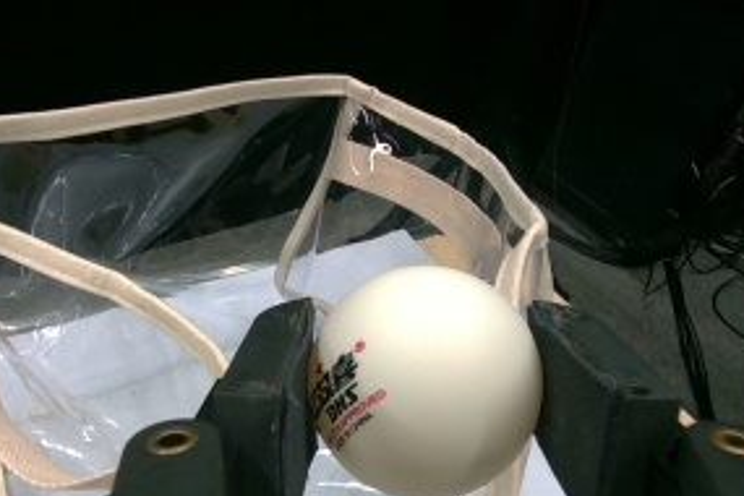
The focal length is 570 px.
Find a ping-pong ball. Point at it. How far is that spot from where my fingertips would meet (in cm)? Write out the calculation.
Where the fingertips would meet: pixel (420, 345), depth ~ 11.2 cm
Ping-pong ball: pixel (424, 356), depth ~ 8.4 cm
Ahead = object depth - fingertip depth = 8.4 - 11.2 = -2.8 cm
Right of the fingertips ~ -0.2 cm
Down from the fingertips ~ 0.0 cm
Total distance = sqrt(ahead**2 + right**2 + down**2) = sqrt((-2.8)**2 + (-0.2)**2 + 0.0**2) = 2.8 cm
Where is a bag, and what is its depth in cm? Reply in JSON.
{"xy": [90, 233], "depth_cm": 28.3}
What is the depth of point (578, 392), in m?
0.08
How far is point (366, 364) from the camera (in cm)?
8.6
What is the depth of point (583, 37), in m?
1.25
